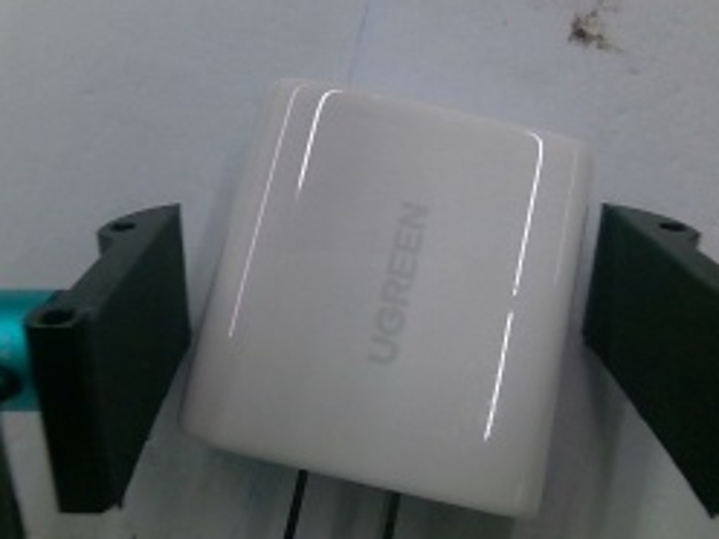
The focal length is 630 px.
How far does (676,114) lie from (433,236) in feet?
0.204

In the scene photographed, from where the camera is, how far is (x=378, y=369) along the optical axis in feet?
0.251

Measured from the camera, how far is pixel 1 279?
0.334 ft

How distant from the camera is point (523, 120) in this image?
11.0 centimetres

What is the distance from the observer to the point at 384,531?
100 mm

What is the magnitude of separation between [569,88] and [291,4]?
5.2 cm

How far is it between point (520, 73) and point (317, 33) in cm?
3.7

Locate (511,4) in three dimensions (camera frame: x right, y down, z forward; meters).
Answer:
(0.028, -0.048, 0.113)

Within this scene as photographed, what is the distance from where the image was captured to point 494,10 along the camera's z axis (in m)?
0.113

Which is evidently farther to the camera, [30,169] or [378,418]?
[30,169]

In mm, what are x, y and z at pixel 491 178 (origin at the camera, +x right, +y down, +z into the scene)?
(17, -12, 80)

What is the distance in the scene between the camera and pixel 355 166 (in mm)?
79

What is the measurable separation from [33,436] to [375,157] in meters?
0.064

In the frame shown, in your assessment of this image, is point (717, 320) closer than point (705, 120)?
Yes

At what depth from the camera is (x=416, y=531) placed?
0.329 ft

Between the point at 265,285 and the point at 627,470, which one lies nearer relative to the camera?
the point at 265,285

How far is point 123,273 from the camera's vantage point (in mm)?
71

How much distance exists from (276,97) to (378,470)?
0.049m

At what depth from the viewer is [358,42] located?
11.1cm

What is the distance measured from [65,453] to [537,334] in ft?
0.183

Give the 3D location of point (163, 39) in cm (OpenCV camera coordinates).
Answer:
(-3.5, -4.1, 10.9)
